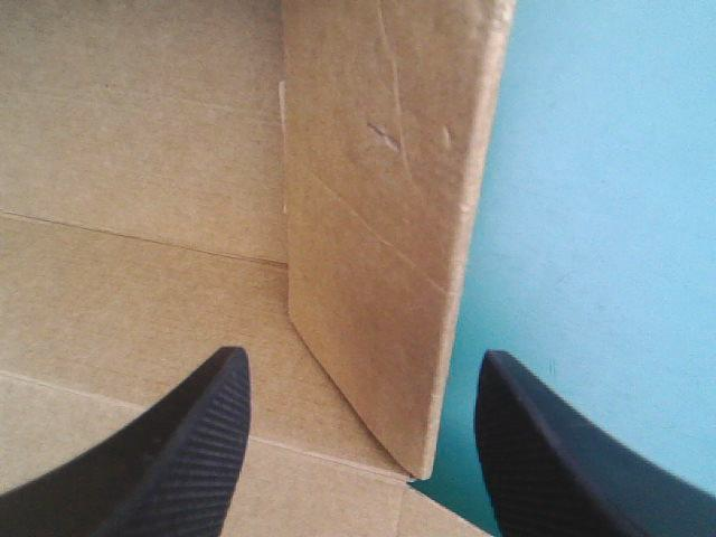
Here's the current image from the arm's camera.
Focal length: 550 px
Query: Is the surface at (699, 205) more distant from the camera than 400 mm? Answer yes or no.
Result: no
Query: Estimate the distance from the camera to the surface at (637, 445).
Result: 260 mm
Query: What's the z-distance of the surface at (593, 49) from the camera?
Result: 281 mm
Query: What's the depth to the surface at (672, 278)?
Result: 264 mm
